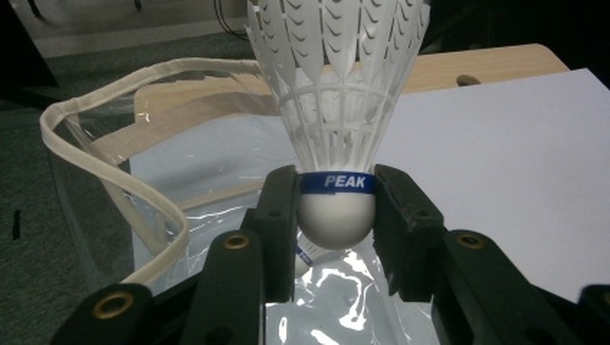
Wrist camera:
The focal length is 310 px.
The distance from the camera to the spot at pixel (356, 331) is 30.6 cm.
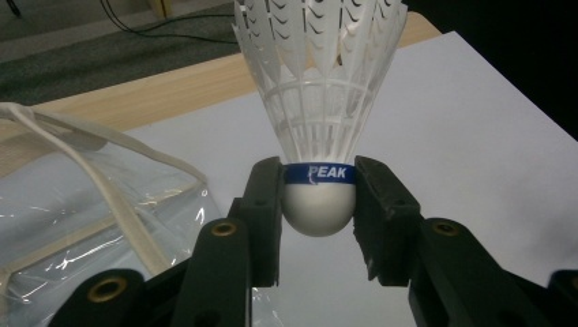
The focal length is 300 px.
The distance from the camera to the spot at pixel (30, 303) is 26.9 cm.
